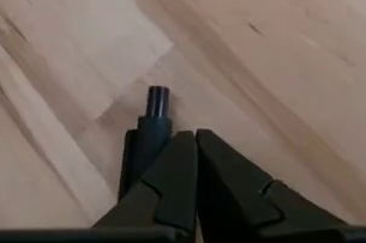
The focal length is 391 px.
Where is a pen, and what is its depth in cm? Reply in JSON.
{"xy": [146, 139], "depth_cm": 11.1}
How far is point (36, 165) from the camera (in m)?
0.123
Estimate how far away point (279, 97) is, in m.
0.109
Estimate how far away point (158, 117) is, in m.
0.111
